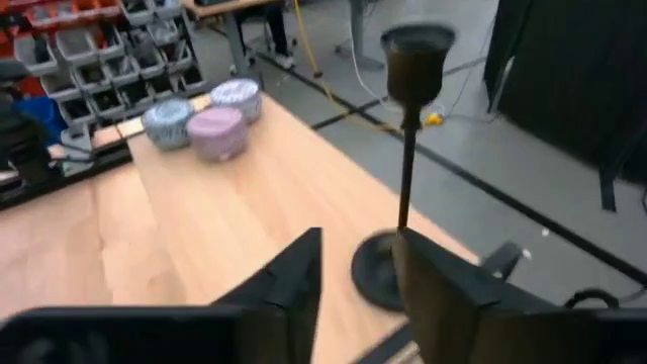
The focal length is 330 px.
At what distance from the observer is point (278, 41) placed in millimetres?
3029

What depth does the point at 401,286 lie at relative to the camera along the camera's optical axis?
0.097 m

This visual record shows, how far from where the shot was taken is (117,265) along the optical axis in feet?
1.486

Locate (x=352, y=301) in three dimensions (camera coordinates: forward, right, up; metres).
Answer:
(0.225, 0.019, -0.082)

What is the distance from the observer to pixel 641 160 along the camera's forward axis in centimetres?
152.5

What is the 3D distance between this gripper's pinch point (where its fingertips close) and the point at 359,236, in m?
0.163

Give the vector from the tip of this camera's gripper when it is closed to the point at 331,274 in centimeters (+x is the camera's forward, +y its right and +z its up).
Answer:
(13.5, -0.6, -5.0)

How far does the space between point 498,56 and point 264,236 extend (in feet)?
8.234

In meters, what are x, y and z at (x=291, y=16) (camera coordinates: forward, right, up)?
(3.594, -0.363, 1.833)

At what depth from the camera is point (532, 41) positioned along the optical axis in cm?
183.1

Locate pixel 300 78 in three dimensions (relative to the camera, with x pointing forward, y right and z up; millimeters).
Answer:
(2880, -210, 919)

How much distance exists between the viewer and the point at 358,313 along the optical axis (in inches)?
8.58

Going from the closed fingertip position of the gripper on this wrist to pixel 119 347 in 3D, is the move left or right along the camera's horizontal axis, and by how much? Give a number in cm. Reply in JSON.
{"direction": "left", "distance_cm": 3.3}

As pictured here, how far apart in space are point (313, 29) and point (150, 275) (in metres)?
3.918

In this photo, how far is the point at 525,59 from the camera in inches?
74.69

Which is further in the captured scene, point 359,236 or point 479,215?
point 479,215

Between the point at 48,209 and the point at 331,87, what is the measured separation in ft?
7.721

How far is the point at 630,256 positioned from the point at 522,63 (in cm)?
118.3

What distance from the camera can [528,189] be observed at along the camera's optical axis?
5.388 ft

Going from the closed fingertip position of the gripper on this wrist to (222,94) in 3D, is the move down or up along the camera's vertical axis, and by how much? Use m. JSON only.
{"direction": "up", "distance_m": 0.128}

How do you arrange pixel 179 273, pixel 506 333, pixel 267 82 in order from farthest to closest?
pixel 267 82
pixel 179 273
pixel 506 333

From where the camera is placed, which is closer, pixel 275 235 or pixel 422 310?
pixel 422 310

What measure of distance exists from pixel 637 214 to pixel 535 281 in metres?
0.663

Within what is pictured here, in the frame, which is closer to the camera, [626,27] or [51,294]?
[51,294]

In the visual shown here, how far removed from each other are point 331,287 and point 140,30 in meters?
2.207

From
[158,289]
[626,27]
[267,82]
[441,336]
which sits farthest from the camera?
[267,82]

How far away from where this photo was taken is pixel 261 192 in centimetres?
32.1
